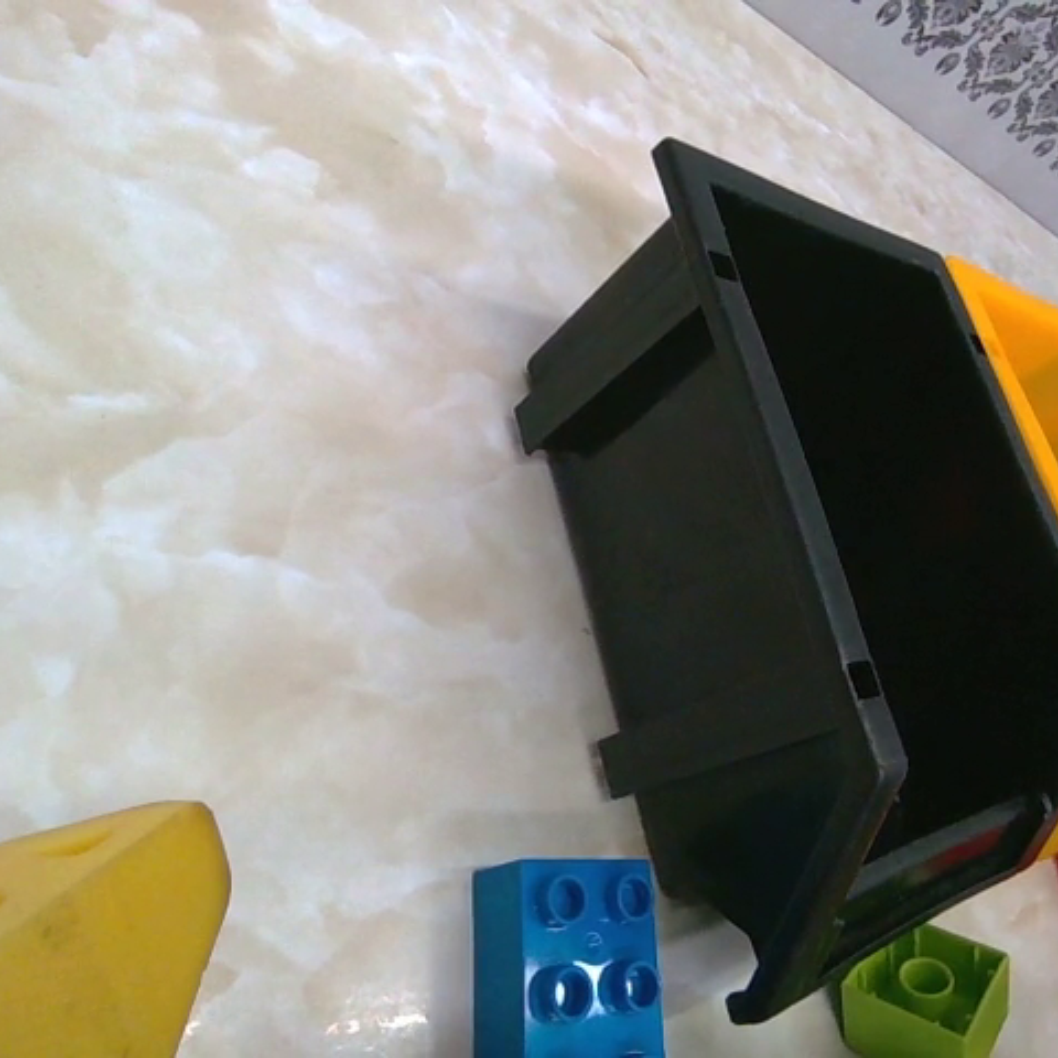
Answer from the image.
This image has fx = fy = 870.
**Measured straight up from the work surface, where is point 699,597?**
44mm

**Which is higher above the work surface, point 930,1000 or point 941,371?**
Point 941,371

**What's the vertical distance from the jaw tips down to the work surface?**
93mm

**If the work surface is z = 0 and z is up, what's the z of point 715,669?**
44mm

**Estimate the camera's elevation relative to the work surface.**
170mm

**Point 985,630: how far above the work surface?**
50mm

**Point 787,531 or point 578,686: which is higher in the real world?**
Point 787,531

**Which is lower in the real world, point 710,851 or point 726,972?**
Point 726,972

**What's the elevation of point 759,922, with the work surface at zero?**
34mm

